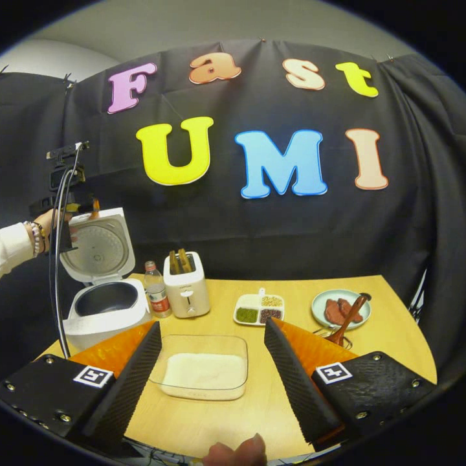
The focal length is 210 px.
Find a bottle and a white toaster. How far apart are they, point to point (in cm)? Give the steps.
Bottle: pixel (153, 280), depth ≈ 59.1 cm
White toaster: pixel (187, 293), depth ≈ 58.3 cm
Offset in the image plane ≈ 11.1 cm
Depth offset = 59.1 − 58.3 = 0.8 cm
Straight-line distance = √(offset in the image plane² + depth offset²) = √(11.1² + 0.8²) = 11.1 cm
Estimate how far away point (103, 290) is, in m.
0.585
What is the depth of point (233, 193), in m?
0.803
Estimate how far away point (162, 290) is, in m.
0.598
